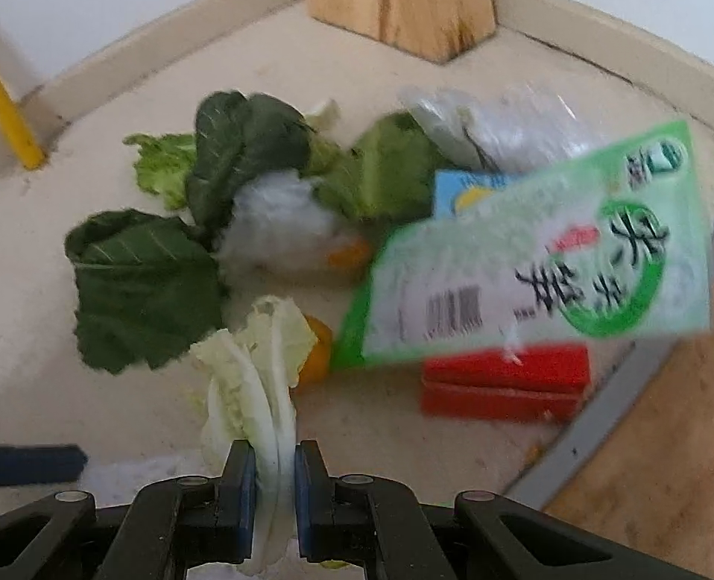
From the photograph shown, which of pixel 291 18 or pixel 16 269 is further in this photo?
pixel 291 18

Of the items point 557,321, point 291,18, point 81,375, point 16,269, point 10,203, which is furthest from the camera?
point 291,18

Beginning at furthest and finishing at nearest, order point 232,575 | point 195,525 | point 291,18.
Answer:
point 291,18 → point 232,575 → point 195,525

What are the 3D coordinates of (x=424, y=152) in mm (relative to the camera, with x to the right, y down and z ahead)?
(36, -70, 281)

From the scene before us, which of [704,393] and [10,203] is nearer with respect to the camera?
[704,393]

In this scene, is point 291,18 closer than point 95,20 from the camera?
No

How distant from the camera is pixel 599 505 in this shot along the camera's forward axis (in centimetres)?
17.5

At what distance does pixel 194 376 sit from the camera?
25.0 centimetres

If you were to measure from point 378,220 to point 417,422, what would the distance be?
9.1 centimetres

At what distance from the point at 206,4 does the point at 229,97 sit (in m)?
0.225

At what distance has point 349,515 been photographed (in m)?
0.086

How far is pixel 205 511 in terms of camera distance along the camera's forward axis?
8.4 cm

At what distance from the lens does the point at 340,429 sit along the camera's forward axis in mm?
228

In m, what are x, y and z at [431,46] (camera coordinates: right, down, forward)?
(0.060, -0.181, 0.389)

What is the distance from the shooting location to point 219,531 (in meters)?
0.079

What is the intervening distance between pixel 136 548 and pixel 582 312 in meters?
0.128

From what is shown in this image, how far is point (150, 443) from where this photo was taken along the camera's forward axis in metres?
0.231

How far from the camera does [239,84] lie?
0.409 metres

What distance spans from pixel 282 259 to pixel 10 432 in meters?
0.166

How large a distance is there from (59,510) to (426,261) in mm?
162

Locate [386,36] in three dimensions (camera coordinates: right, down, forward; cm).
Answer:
(2.8, -20.2, 41.4)

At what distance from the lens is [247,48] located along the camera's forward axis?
1.465ft

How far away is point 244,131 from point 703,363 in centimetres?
23.1
